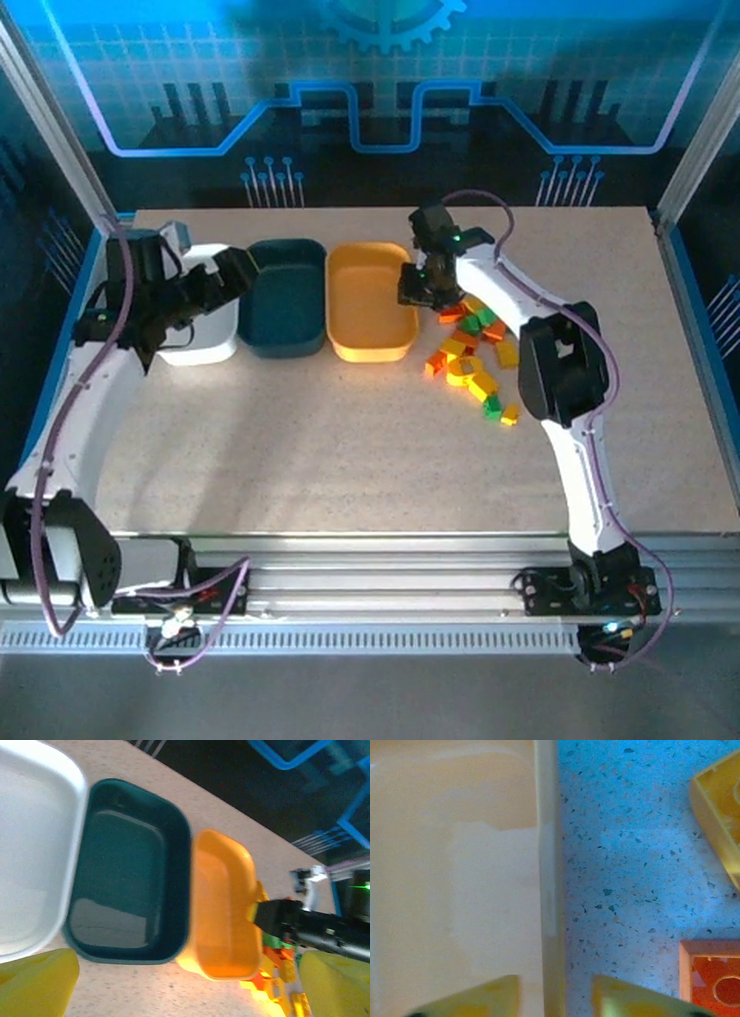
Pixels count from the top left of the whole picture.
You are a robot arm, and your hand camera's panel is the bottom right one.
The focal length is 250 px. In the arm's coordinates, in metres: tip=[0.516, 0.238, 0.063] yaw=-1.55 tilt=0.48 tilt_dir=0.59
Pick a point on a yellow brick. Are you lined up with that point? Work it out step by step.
Yellow brick: at (728, 823)
Going straight down, the gripper lands at: (577, 953)
Gap right in the picture ≈ 0.062 m
Gap up in the picture ≈ 0.061 m
Picture right, in the arm's axes = (cos(yaw), sin(yaw)) = (cos(-1.55), sin(-1.55)) = (0.021, -1.000)
Picture up, in the arm's axes = (-sin(yaw), cos(yaw)) = (1.000, 0.021)
Move = gap right × picture right + gap up × picture up = 0.062 × (0.021, -1.000) + 0.061 × (1.000, 0.021) = (0.062, -0.061) m
Goal = tip + move = (0.516, 0.238) + (0.062, -0.061) = (0.578, 0.177) m
Length of the move = √(0.062² + (-0.061)²) = 0.087 m
Lined up (within 0.02 m)? 0.087 ≥ 0.02, so no
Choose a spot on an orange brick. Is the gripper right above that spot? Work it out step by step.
Orange brick: at (722, 981)
Going straight down, the gripper lands at: (577, 953)
Gap right in the picture ≈ 0.063 m
Gap up in the picture ≈ -0.002 m
Picture right, in the arm's axes = (cos(yaw), sin(yaw)) = (cos(-1.55), sin(-1.55)) = (0.021, -1.000)
Picture up, in the arm's axes = (-sin(yaw), cos(yaw)) = (1.000, 0.021)
Move = gap right × picture right + gap up × picture up = 0.063 × (0.021, -1.000) + (-0.002) × (1.000, 0.021) = (-0.001, -0.063) m
Goal = tip + move = (0.516, 0.238) + (-0.001, -0.063) = (0.515, 0.175) m
Length of the move = √((-0.001)² + (-0.063)²) = 0.063 m
Lined up (within 0.02 m)? 0.063 ≥ 0.02, so no
